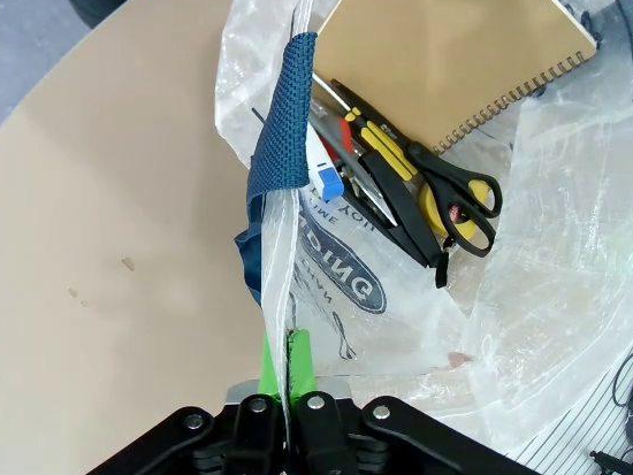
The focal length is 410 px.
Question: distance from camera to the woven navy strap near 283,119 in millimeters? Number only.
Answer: 108

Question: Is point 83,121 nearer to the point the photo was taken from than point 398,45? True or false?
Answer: false

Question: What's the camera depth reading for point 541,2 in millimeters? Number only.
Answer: 131

